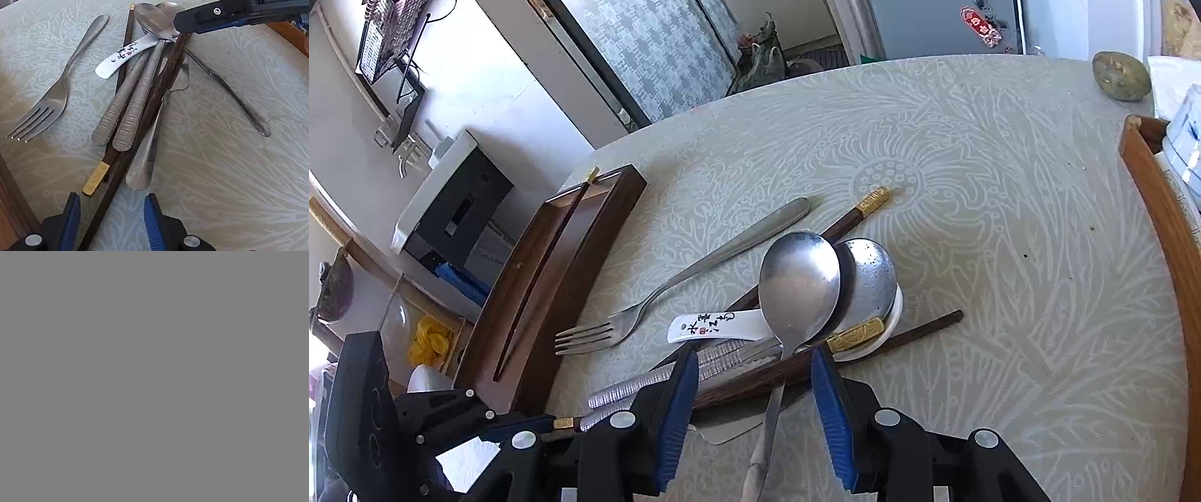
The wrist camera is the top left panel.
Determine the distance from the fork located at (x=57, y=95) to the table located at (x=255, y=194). 6.7 inches
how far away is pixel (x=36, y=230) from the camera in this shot 3.5 inches
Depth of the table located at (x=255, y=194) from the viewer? 5.4 inches
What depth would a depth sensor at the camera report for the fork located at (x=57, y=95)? 6.5 inches
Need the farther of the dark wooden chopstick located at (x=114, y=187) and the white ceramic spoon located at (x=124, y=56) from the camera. The white ceramic spoon
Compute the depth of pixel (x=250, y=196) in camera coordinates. 5.3 inches
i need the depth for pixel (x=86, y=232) 4.3 inches
